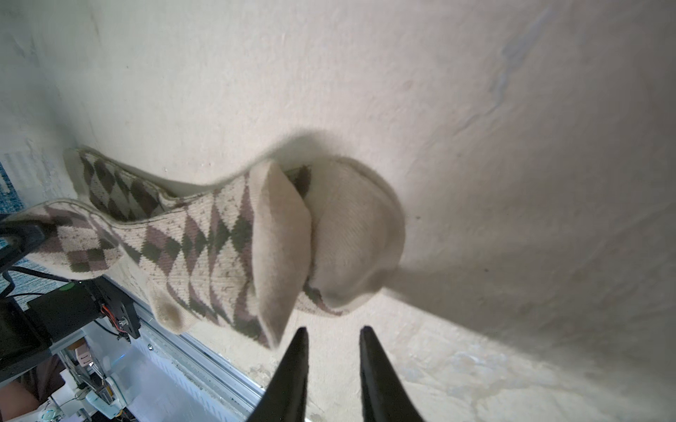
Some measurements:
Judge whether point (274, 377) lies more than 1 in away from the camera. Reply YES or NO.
YES.

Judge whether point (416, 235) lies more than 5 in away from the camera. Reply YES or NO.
NO.

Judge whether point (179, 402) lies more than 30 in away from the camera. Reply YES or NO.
NO.

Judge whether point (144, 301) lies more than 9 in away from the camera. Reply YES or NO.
YES.

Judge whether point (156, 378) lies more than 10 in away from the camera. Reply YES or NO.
YES.

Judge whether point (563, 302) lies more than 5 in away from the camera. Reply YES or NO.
NO.

